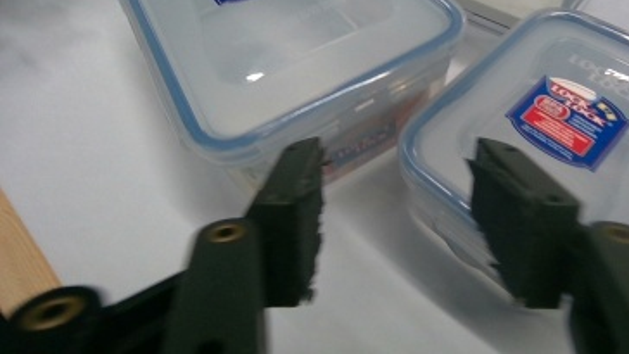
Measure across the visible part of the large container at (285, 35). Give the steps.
Actual size ≈ 12.9 cm
Edge pixels: (149, 64), (448, 64)
Apparent size = 448 - 149 = 299 px
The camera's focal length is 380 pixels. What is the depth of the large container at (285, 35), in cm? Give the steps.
Distance from the camera = focal length * actual size / apparent size = 380 * 12.9 / 299 = 16.4 cm
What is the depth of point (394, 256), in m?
0.176
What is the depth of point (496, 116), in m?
0.147
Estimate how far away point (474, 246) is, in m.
0.139
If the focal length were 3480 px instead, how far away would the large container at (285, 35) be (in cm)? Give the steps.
Distance from the camera = focal length * actual size / apparent size = 3480 * 12.9 / 299 = 150.1 cm
